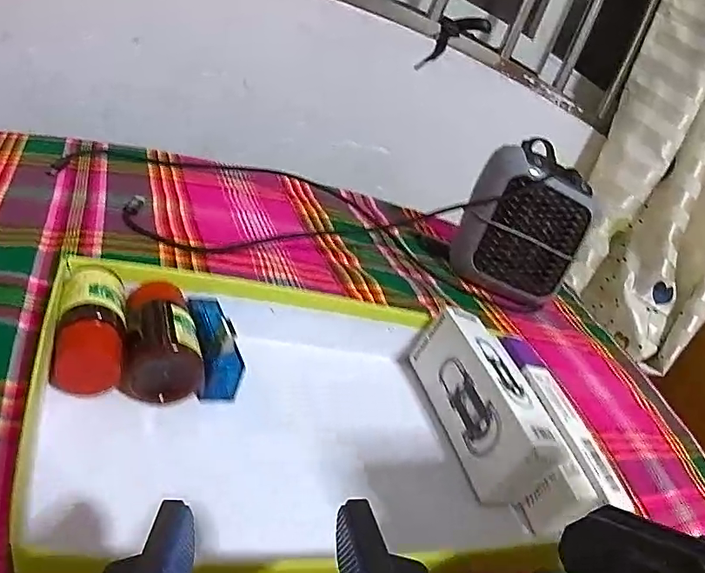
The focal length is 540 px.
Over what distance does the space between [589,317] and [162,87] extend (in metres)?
0.571

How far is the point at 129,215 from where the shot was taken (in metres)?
0.347

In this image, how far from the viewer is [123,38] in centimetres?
54.2

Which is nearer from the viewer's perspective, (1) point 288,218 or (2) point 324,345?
(2) point 324,345

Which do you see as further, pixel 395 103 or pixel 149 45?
pixel 395 103

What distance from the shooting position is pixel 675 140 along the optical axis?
2.564 ft

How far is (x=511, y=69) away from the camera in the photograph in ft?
2.556

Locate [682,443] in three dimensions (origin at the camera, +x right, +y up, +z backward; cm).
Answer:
(32.0, -12.9, -42.0)

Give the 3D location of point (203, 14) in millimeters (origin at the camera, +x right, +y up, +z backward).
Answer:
(-162, 335, -567)

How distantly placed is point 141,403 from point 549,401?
0.708 ft

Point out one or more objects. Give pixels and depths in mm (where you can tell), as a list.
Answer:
- blue box (216, 348): 221 mm
- yellow-rimmed tray (272, 559)

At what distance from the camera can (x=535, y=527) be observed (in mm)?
238

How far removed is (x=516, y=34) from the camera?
74.8 cm

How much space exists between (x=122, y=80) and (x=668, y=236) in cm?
88.0

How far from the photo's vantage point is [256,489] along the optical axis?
19.6cm

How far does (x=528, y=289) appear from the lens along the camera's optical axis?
18.85 inches

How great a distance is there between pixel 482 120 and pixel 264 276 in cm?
59.1

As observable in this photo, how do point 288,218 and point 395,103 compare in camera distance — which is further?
point 395,103
